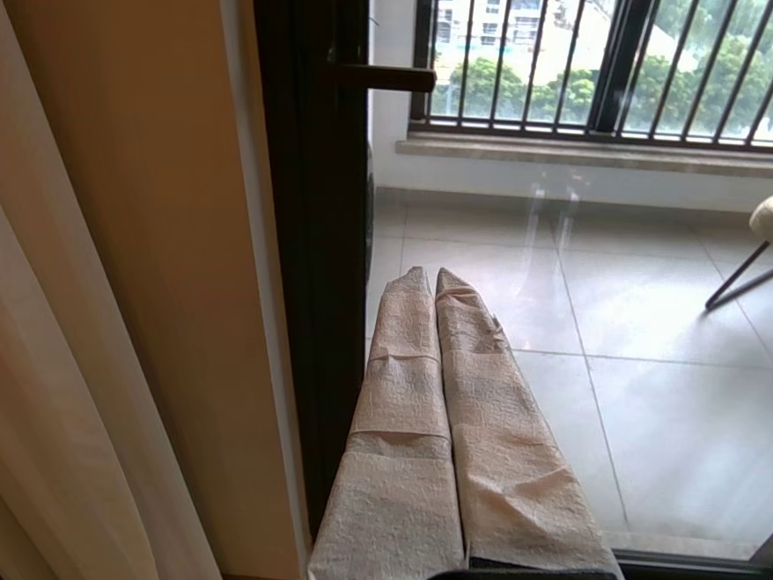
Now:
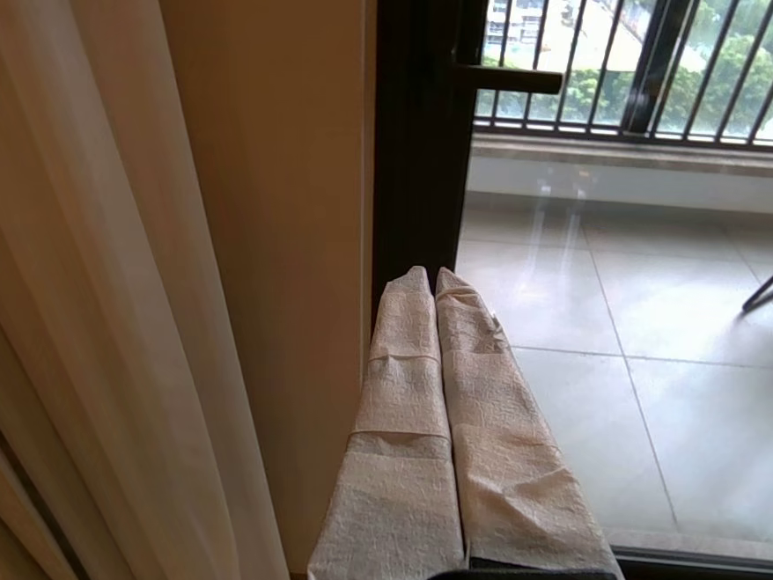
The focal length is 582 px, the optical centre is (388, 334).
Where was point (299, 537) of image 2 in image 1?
[233, 539]
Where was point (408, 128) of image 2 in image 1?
[296, 126]
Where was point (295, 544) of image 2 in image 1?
[226, 546]
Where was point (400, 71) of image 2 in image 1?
[280, 68]
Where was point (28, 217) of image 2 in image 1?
out of view
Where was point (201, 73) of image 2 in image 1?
[67, 72]
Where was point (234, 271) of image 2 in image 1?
[129, 271]
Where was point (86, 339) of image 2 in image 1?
out of view
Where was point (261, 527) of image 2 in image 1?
[180, 528]
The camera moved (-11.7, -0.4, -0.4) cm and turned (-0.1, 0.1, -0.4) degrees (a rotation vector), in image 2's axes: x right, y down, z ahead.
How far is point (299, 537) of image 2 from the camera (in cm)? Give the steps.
Match in image 1: (233, 539)
Lens distortion: small
With the camera's turn undone = (233, 539) rotated by (0.1, -0.1, 0.4) degrees = (231, 537)
Shift in x = 231 - 299 = -68 px
Pixels from centre = 231 - 388 = -157 px
Depth = (focal length * move right - pixels from centre * move ahead) / shift = (582 * (-11.7) - (-157) * (-0.4)) / (-68) = (-6809.4 - 62.8) / (-68) = -6872.2 / (-68) = 101.1 cm
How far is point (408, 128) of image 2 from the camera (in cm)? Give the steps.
Match in image 1: (296, 126)
Lens distortion: small
With the camera's turn undone = (296, 126) rotated by (0.1, -0.1, 0.4) degrees = (296, 124)
Shift in x = 296 - 408 = -112 px
Pixels from centre = 296 - 388 = -92 px
Depth = (focal length * move right - pixels from centre * move ahead) / shift = (582 * (-11.7) - (-92) * (-0.4)) / (-112) = (-6809.4 - 36.8) / (-112) = -6846.2 / (-112) = 61.1 cm
